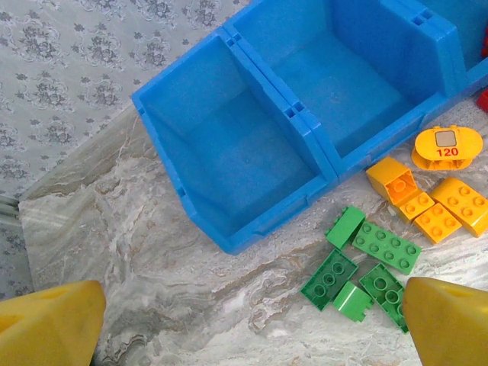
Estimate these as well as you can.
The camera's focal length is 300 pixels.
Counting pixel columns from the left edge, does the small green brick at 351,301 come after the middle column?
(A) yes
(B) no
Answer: (A) yes
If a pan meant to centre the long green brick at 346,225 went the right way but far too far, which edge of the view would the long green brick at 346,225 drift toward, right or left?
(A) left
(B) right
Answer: (A) left
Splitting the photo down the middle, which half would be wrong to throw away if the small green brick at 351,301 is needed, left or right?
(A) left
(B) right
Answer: (B) right
